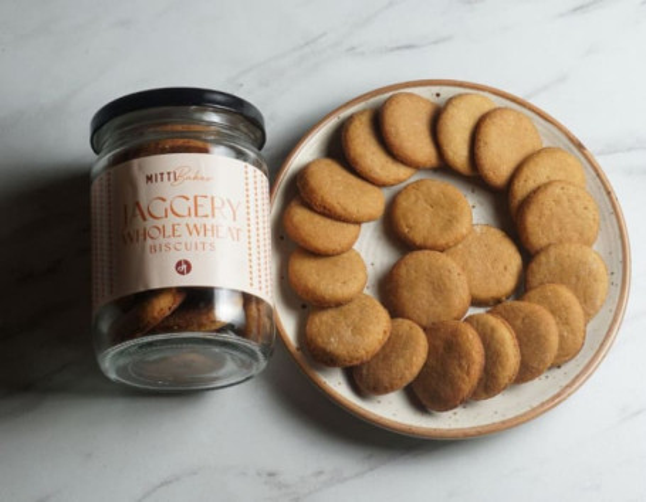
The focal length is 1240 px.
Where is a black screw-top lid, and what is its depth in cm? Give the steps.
Location: (176, 101)
Opposite edges: (92, 116), (253, 105)
Size in the image = √((253 - 92)² + (116 - 105)²) = 161 px
True size ≈ 7.8 cm
Distance from the camera = focal length · true size / size in the image = 1240 · 7.8 / 161 = 60.1 cm
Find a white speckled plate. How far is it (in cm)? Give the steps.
Location: (391, 251)
Opposite edges: (294, 149), (575, 387)
Size in the image = √((575 - 294)² + (387 - 149)²) = 368 px
True size ≈ 19.8 cm
Distance from the camera = focal length · true size / size in the image = 1240 · 19.8 / 368 = 66.7 cm
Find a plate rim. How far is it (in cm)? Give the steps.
Location: (548, 400)
Opposite edges: (426, 80), (497, 431)
Size in the image = √((497 - 426)² + (431 - 80)²) = 358 px
True size ≈ 19.1 cm
Distance from the camera = focal length · true size / size in the image = 1240 · 19.1 / 358 = 66.2 cm
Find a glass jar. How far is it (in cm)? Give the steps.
Location: (179, 241)
Opposite edges: (176, 88), (185, 389)
Size in the image = √((185 - 176)² + (389 - 88)²) = 301 px
True size ≈ 14.4 cm
Distance from the camera = focal length · true size / size in the image = 1240 · 14.4 / 301 = 59.3 cm
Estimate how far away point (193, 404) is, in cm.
67.4
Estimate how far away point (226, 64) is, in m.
0.710
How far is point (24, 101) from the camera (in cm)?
69.8
